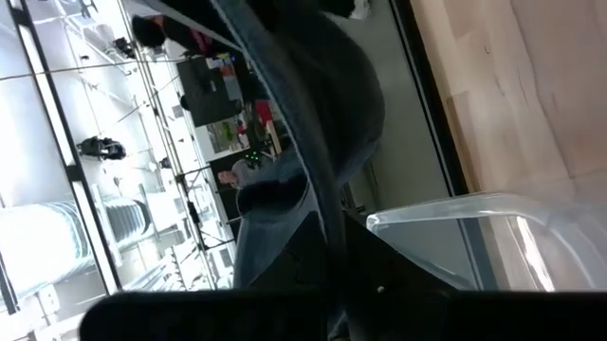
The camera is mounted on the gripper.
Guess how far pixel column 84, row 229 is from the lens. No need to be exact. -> 91 in
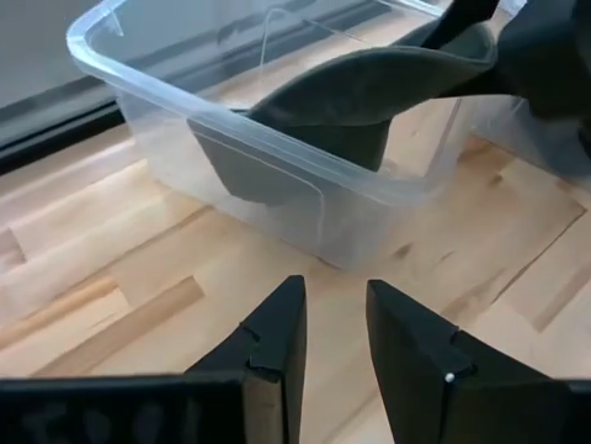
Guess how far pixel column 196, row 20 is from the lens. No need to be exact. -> 14 in
